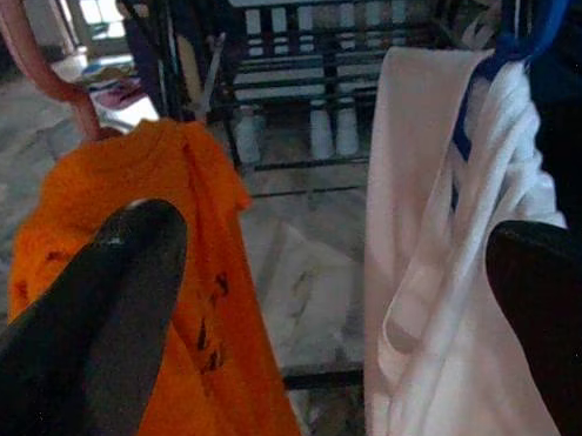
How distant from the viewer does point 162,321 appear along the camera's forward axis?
0.089 m

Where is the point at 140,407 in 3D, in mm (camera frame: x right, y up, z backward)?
(-25, -31, -80)

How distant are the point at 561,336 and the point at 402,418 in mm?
167

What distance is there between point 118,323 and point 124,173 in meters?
0.174

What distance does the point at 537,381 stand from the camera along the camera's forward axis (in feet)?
0.281

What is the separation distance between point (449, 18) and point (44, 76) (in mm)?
1029

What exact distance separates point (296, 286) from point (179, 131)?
0.832m

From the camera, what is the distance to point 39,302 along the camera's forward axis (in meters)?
0.067

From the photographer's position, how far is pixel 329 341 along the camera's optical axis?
98.3 cm

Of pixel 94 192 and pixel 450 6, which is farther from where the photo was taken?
pixel 450 6

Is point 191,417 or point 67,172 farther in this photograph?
point 191,417

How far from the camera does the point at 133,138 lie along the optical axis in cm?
24.1

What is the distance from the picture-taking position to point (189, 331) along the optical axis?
0.917 feet

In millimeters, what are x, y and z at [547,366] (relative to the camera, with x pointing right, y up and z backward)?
(45, -26, -82)

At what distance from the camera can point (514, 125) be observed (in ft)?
0.655

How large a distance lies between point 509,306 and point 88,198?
178mm

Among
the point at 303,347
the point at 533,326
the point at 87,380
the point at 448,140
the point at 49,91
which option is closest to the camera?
the point at 87,380

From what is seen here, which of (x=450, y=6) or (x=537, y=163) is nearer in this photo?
(x=537, y=163)

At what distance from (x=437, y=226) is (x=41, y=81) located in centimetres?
19.9

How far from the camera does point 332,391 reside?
3.060 feet

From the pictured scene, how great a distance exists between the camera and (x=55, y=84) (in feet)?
0.637

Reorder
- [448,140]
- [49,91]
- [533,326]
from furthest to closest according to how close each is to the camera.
[448,140]
[49,91]
[533,326]

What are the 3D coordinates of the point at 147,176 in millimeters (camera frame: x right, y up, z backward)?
(-73, 21, -246)
